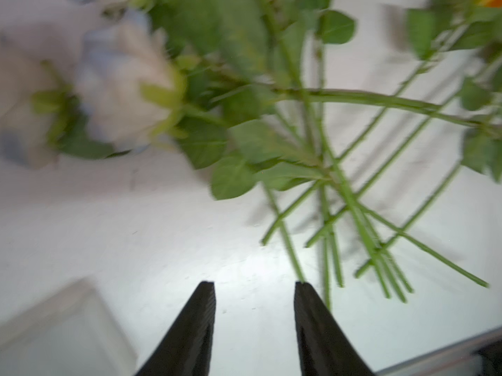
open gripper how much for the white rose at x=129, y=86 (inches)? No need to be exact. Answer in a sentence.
It's about 2 inches across.
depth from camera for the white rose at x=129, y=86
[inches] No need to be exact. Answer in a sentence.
I'd say 5 inches.
